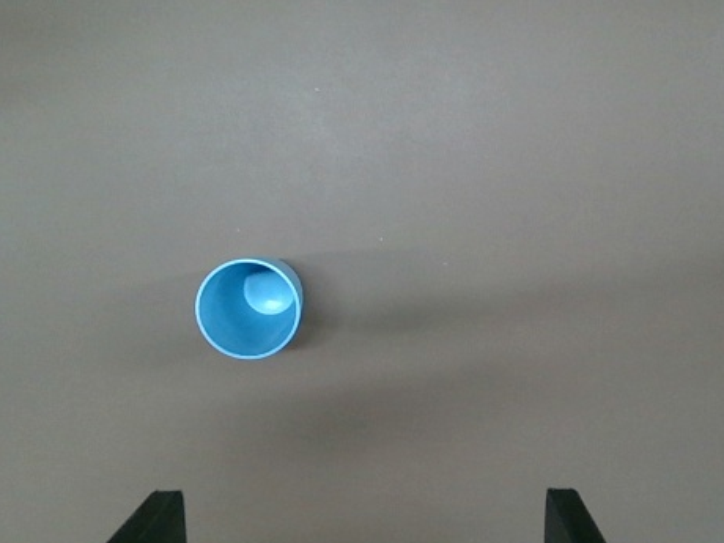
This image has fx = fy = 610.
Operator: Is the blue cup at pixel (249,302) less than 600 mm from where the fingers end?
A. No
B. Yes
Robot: B
